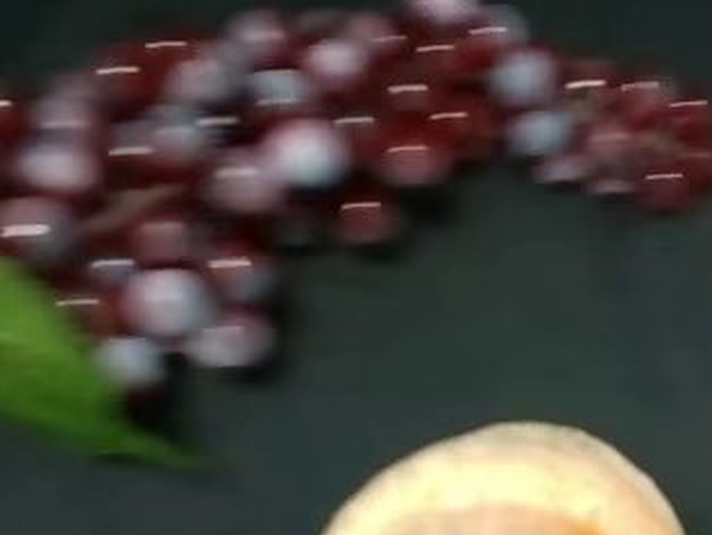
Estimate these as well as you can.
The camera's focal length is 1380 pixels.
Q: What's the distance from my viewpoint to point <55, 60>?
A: Measured from the camera, point <55, 60> is 41.1 cm away.
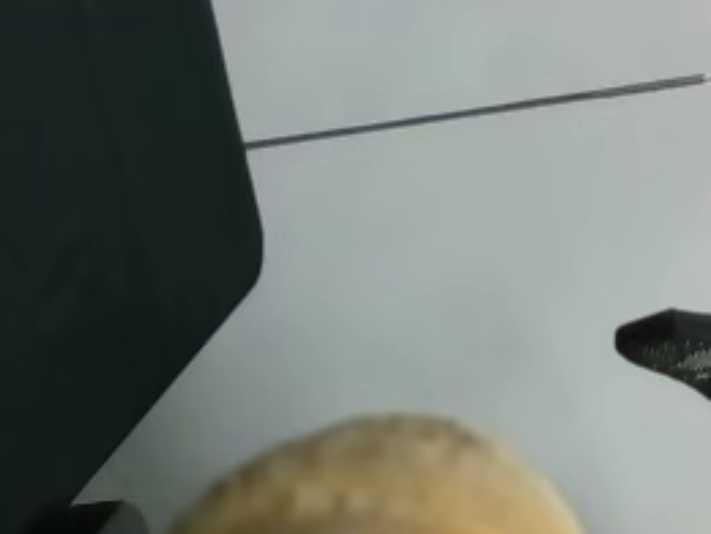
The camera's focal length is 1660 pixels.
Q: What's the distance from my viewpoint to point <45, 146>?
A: Measured from the camera, point <45, 146> is 57.2 cm away.
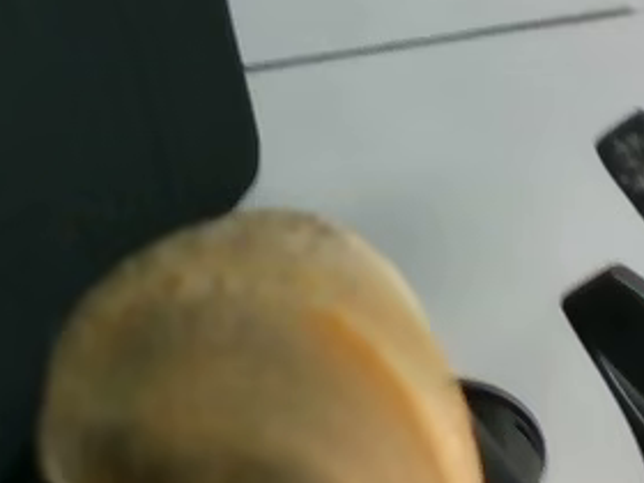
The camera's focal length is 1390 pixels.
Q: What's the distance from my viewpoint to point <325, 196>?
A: Measured from the camera, point <325, 196> is 84.8 cm away.
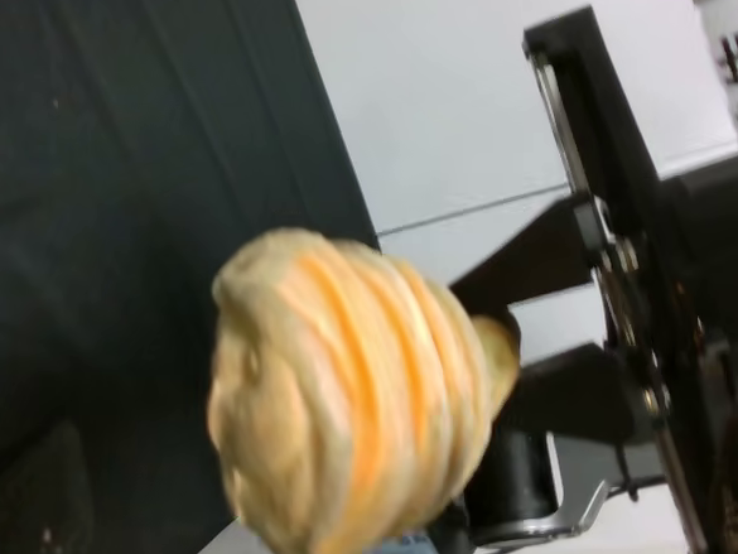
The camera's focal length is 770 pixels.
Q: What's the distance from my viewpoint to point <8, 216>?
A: Measured from the camera, point <8, 216> is 35.4 cm away.
